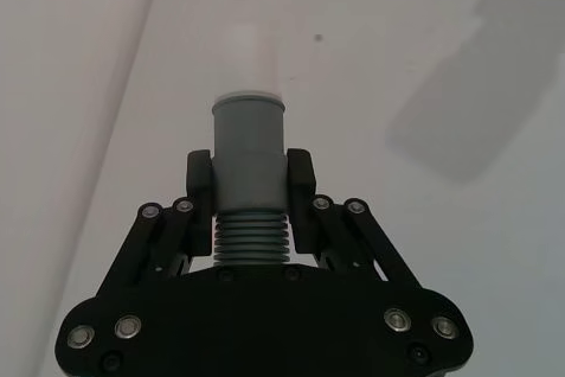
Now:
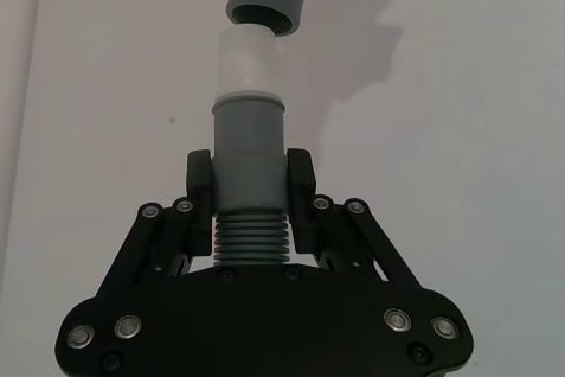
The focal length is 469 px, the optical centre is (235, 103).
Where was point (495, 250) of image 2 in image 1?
out of view
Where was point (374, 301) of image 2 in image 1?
on the gripper
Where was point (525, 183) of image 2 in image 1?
out of view
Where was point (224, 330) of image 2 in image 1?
on the gripper
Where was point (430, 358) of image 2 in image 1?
on the gripper
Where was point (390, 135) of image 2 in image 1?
out of view
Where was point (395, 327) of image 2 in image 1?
on the gripper
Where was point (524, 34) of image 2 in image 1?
out of view
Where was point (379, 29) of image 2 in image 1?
out of view
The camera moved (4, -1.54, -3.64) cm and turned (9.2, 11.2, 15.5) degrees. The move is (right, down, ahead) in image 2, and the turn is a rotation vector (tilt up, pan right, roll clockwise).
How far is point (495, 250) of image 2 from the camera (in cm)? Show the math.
Match in image 1: out of view, so can't triangulate
Estimated depth ≈ 20.9 cm
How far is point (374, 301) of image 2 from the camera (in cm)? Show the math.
Match in image 1: it moves with the camera, so can't triangulate
Estimated depth ≈ 10.8 cm
